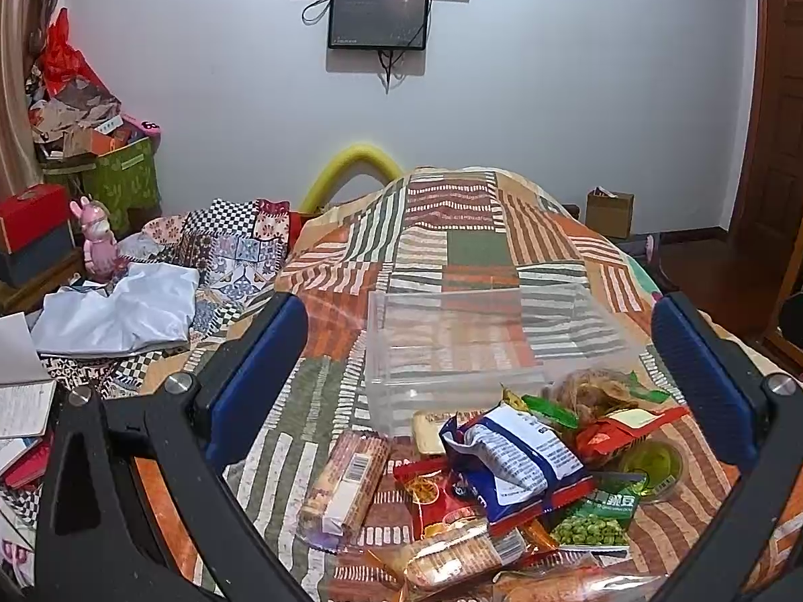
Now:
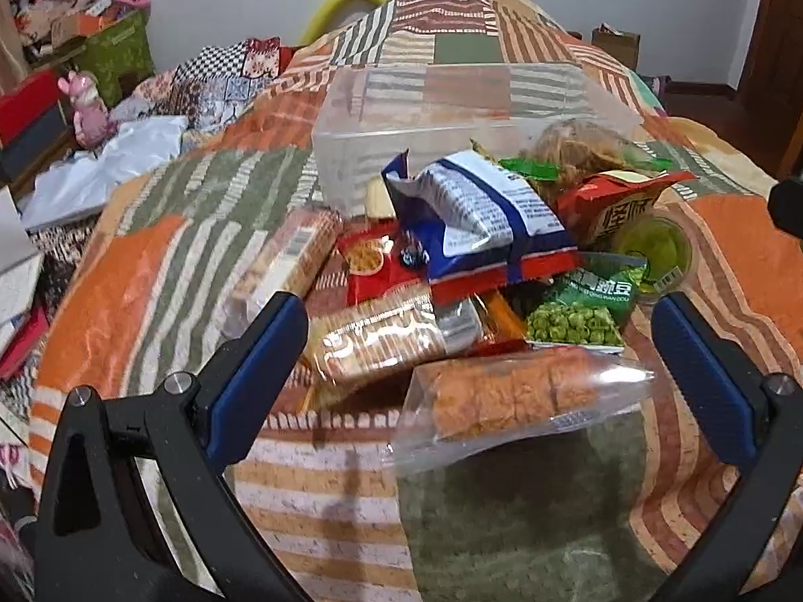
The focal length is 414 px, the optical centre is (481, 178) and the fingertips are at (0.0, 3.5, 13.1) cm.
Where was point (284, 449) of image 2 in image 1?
out of view
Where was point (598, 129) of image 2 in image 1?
[609, 377]
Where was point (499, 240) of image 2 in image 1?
[538, 490]
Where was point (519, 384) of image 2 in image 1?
[562, 590]
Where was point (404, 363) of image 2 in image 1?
[473, 574]
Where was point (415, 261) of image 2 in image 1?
[466, 493]
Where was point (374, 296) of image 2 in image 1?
[435, 521]
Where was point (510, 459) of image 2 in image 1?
out of view
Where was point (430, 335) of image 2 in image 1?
[490, 555]
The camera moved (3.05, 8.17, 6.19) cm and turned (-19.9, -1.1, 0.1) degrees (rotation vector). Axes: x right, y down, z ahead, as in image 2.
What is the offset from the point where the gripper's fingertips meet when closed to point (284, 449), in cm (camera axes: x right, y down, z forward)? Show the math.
In image 1: out of view, so can't triangulate
Estimated depth: about 14.3 cm
Right of the camera: about -9.0 cm
Down from the camera: about 12.4 cm
From the fingertips = (right, down, depth) - fingertips = (-9.0, 12.4, 14.3) - (0.0, 3.5, 13.1) = (-9.0, 8.9, 1.2) cm
Is that point where the fingertips would close? no
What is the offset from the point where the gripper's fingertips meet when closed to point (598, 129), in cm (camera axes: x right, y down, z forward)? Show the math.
In image 1: (609, 377)
Lens distortion: too large to triangulate
Estimated depth: about 28.8 cm
Right of the camera: about 8.4 cm
Down from the camera: about -3.5 cm
From the fingertips = (right, down, depth) - fingertips = (8.4, -3.5, 28.8) - (0.0, 3.5, 13.1) = (8.4, -7.0, 15.7) cm
Is that point where the fingertips would close? no
